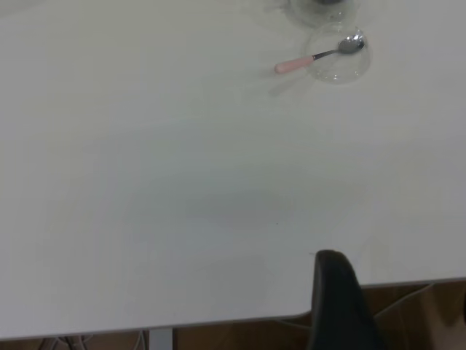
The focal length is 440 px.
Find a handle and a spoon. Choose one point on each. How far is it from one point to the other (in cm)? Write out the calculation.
Handle: pixel (288, 65), depth ≈ 57.1 cm
Spoon: pixel (352, 44), depth ≈ 58.7 cm
Offset in the image plane ≈ 9.0 cm
Depth offset = 58.7 - 57.1 = 1.6 cm
Straight-line distance = √(offset in the image plane² + depth offset²) = √(9.0² + 1.6²) = 9.1 cm
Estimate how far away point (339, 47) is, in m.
0.585
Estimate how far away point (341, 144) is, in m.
0.523
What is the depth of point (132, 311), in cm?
44.2
